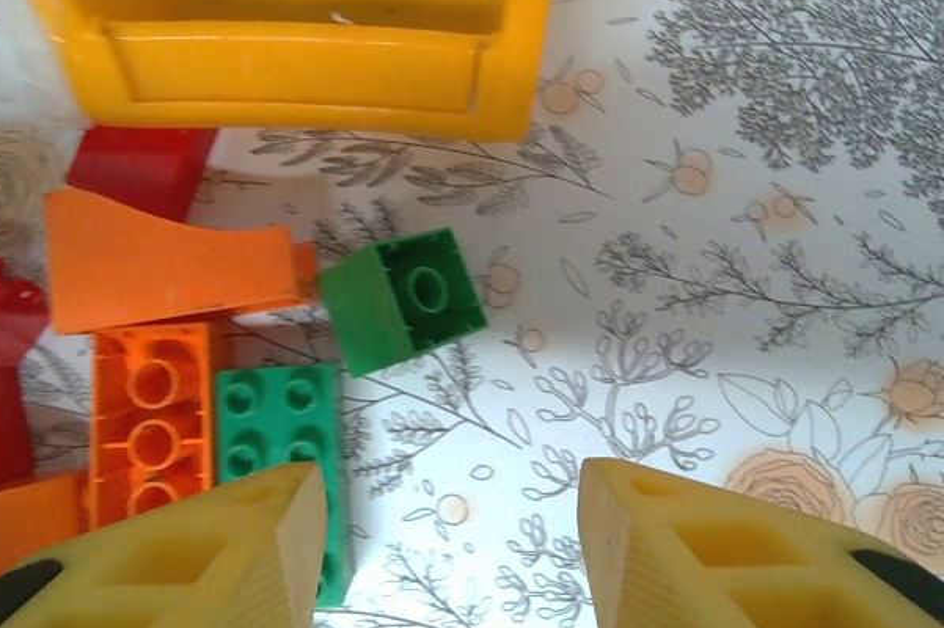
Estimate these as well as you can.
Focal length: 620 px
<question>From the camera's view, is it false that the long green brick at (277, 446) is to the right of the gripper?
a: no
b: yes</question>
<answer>b: yes</answer>
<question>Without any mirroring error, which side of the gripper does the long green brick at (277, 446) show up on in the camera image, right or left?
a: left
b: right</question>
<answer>a: left</answer>
